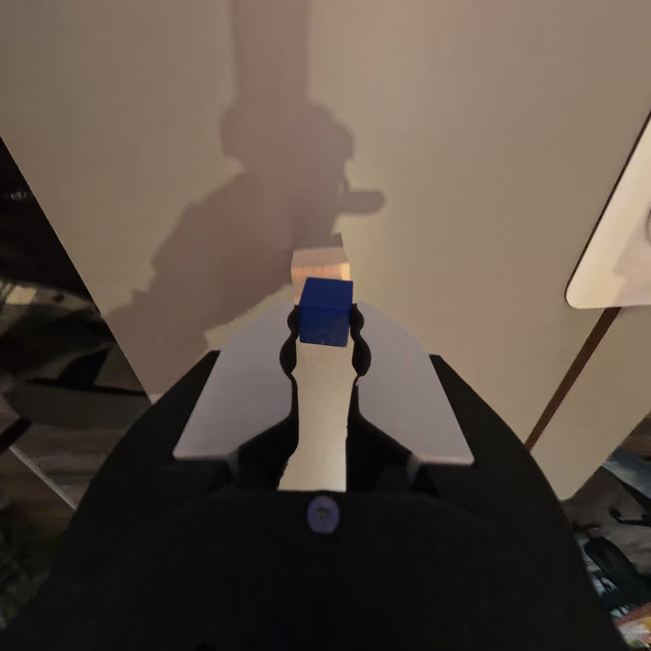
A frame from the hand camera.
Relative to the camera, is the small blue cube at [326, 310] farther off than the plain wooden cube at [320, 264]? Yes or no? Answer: no
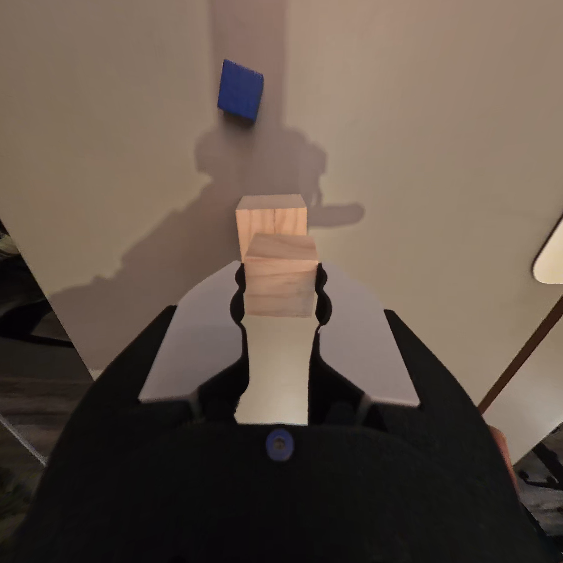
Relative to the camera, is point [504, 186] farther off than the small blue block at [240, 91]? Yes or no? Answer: yes
